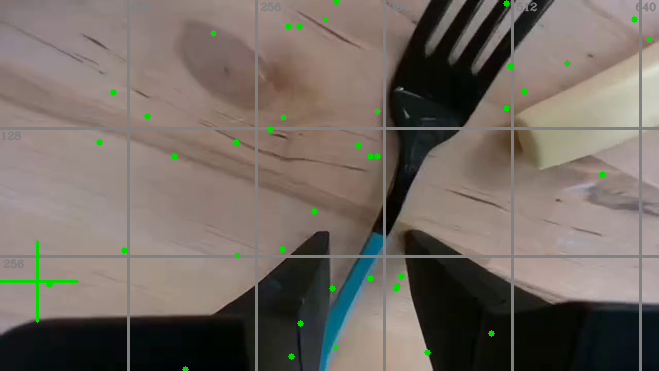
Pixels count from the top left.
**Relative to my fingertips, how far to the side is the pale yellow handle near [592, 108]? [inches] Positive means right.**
2.2

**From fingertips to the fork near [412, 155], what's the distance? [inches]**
1.3

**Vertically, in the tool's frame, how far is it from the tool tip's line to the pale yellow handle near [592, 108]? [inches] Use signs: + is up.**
1.7

